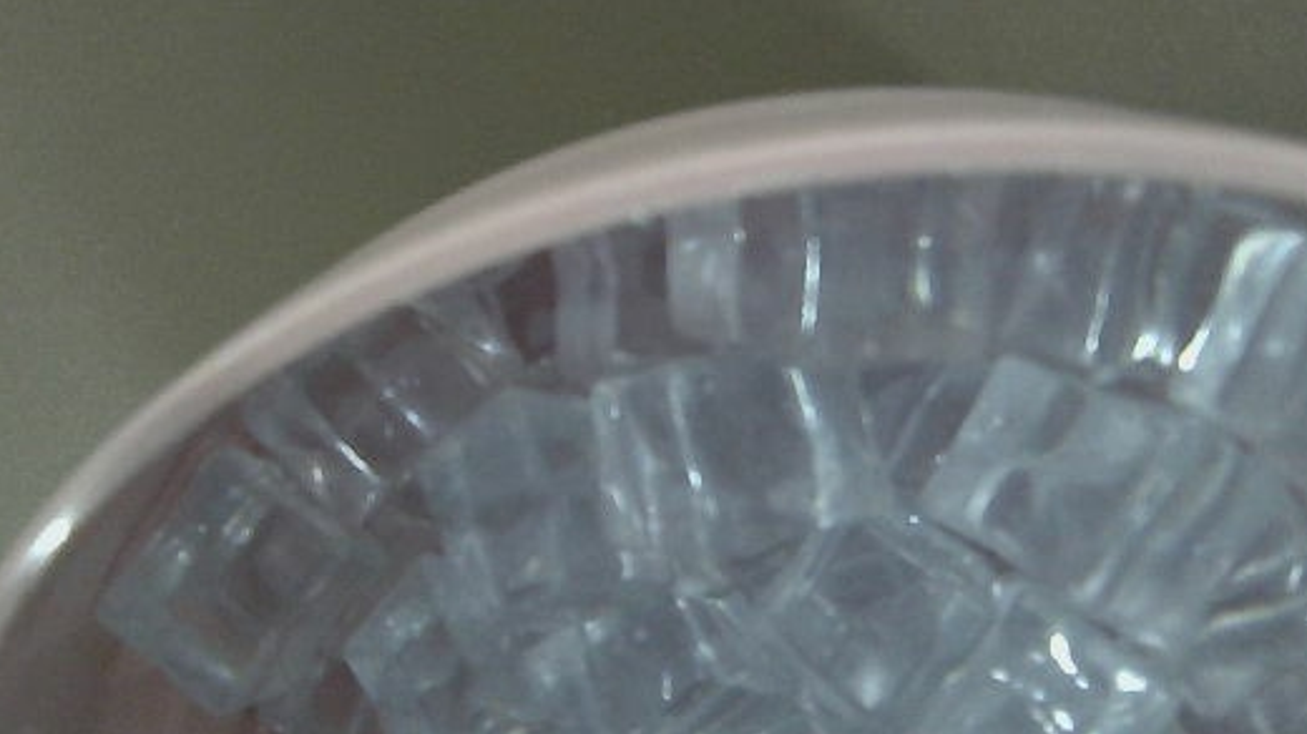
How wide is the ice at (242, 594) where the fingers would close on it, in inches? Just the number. 1.0
